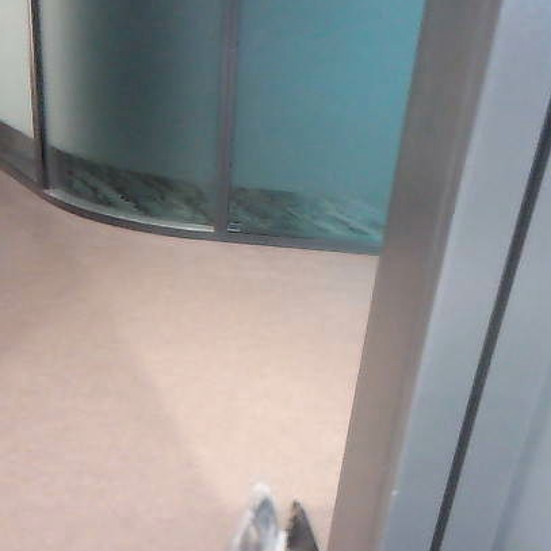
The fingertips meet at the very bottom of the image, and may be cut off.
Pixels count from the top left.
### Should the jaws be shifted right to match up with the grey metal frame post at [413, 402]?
Yes

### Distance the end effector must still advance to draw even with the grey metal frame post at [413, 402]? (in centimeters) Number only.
11.9

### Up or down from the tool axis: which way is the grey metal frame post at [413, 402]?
down

